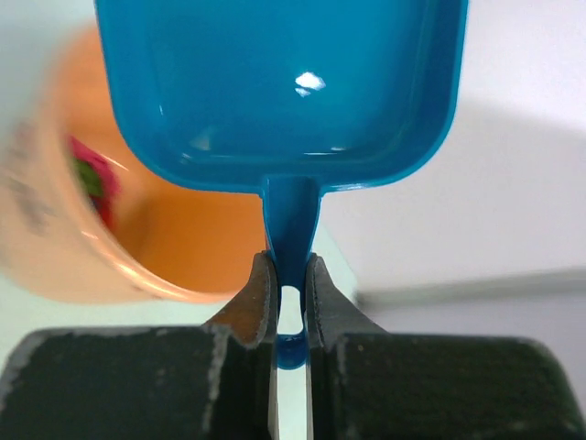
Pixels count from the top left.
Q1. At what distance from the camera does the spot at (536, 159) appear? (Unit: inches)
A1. 24.4 inches.

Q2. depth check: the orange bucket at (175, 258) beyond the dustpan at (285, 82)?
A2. Yes.

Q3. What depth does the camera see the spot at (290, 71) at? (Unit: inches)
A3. 5.0 inches.

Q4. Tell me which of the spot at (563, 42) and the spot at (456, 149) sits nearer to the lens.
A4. The spot at (563, 42).

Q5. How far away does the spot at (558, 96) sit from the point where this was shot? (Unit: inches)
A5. 21.7 inches.

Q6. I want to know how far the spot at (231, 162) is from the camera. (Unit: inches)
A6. 5.3 inches.

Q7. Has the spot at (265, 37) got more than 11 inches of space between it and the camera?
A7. No.

